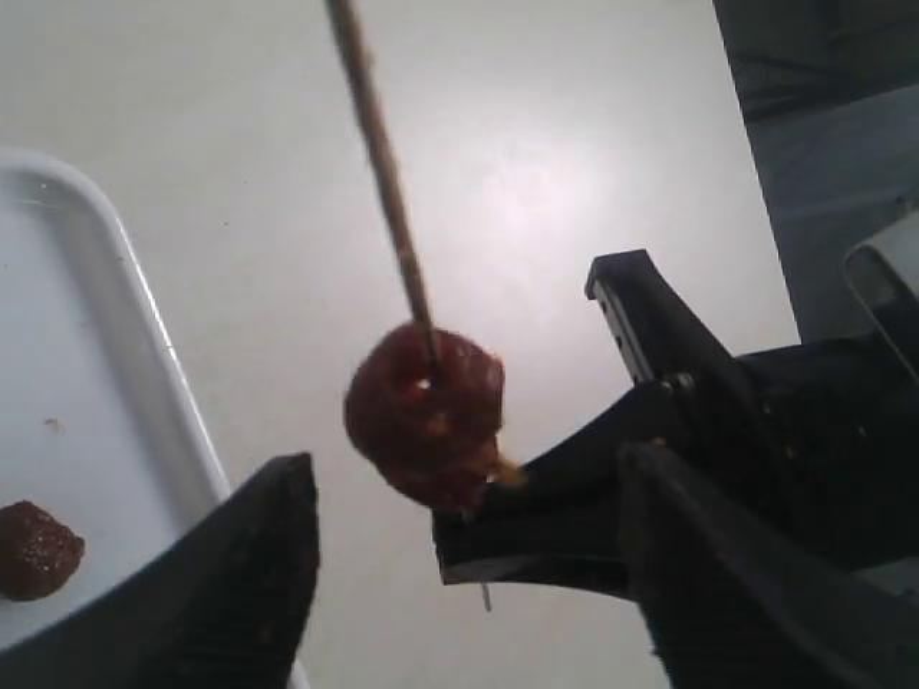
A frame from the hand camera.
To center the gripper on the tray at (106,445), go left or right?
left
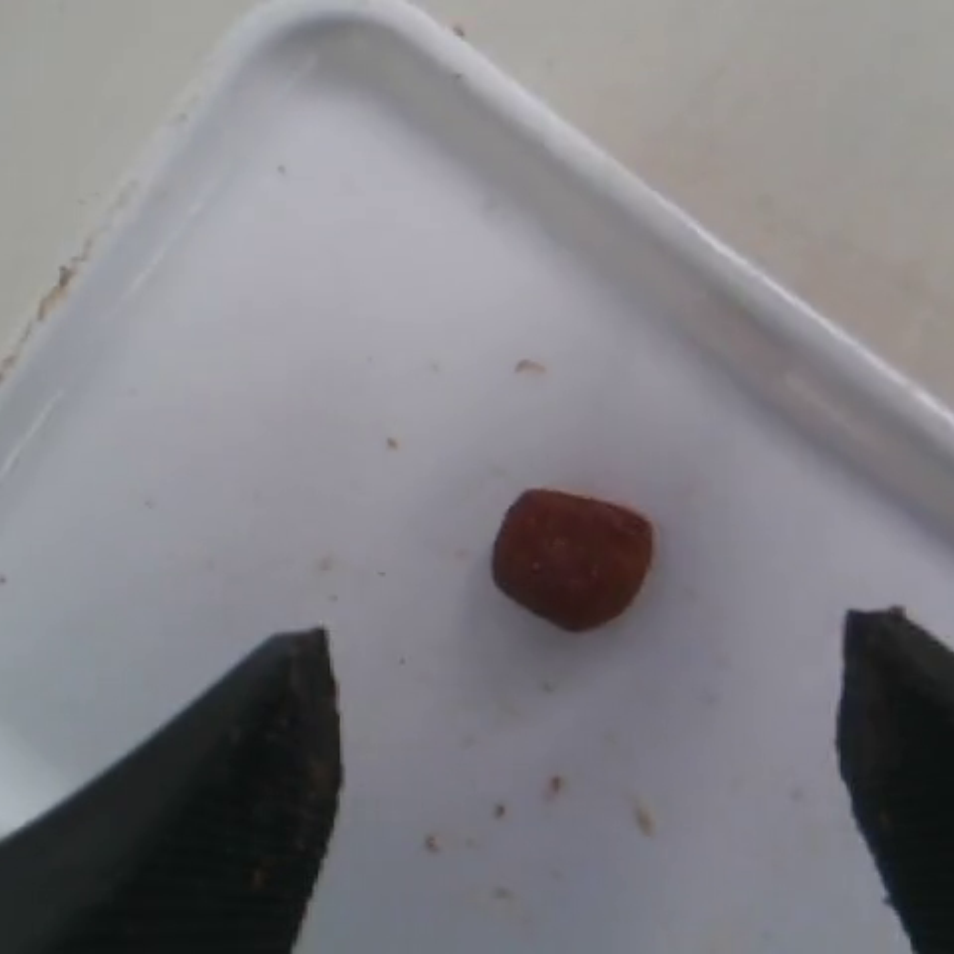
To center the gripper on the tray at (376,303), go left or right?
left
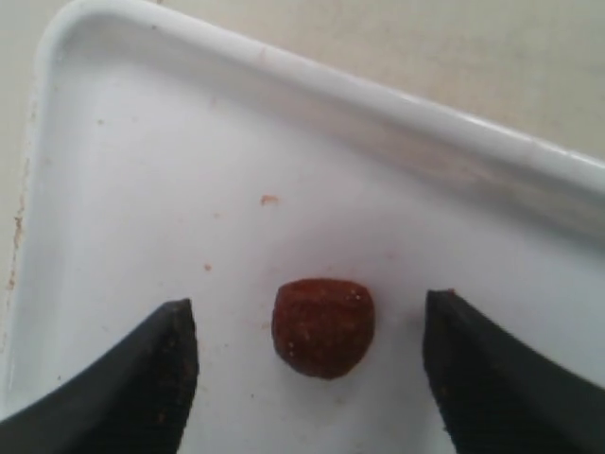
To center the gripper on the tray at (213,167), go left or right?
left
